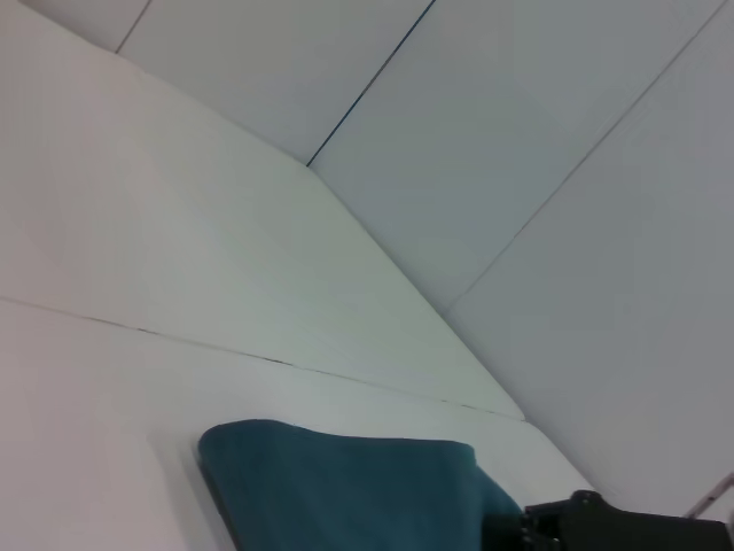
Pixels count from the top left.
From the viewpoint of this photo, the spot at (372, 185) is 113 centimetres away.
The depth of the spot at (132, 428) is 34 centimetres.
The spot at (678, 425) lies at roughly 79 centimetres from the camera.
